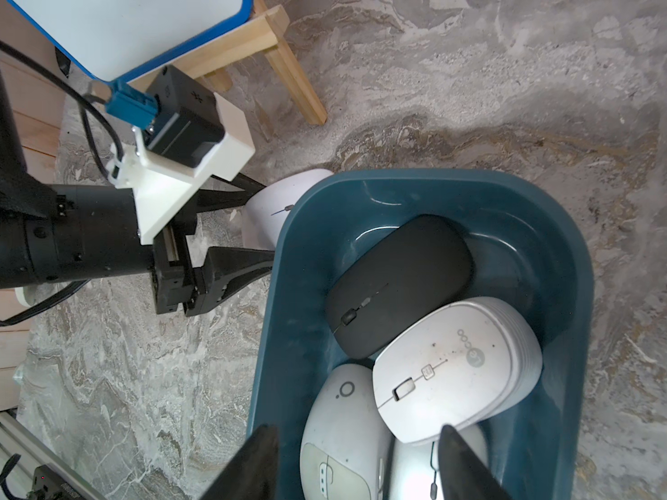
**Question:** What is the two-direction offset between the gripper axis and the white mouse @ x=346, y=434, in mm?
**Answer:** Left 8 mm and down 89 mm.

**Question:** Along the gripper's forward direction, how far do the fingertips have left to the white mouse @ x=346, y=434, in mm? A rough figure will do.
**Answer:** Roughly 68 mm.

